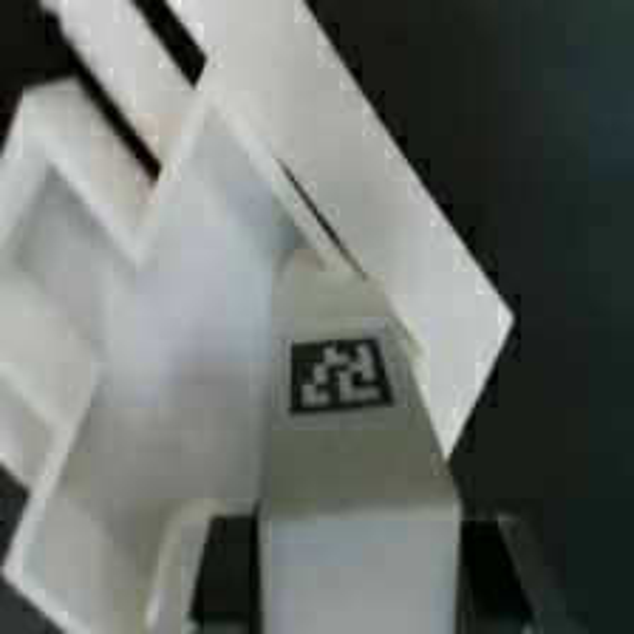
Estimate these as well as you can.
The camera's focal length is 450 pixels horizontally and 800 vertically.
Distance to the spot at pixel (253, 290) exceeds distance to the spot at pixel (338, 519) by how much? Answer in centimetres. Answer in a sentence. That's about 8.4 cm.
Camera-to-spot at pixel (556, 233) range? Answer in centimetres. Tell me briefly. Approximately 16.2 cm.
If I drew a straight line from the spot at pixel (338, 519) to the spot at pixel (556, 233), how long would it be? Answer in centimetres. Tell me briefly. Somewhere around 13.0 cm.
